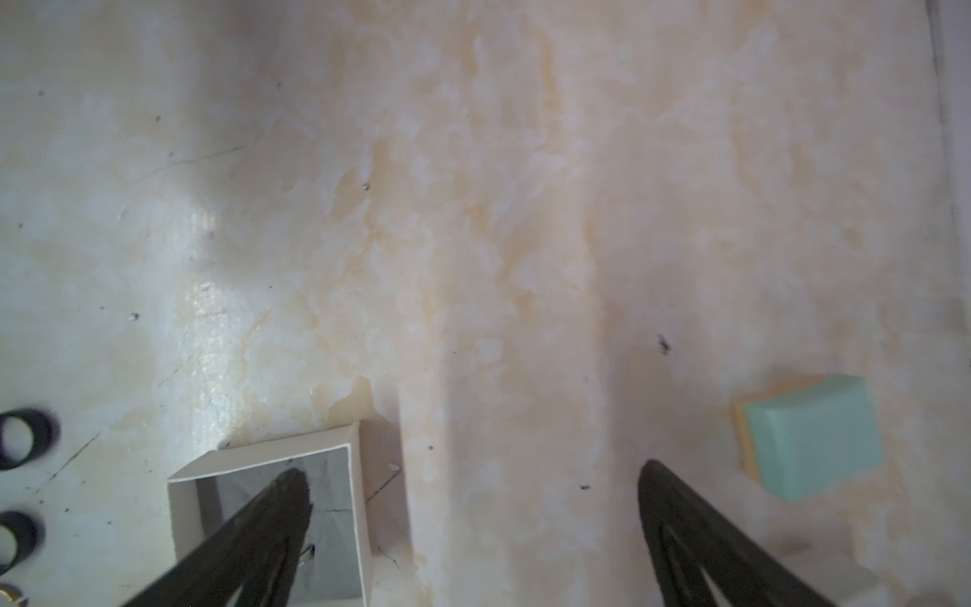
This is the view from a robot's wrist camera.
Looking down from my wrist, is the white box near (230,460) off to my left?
yes
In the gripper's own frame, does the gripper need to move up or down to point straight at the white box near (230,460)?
down
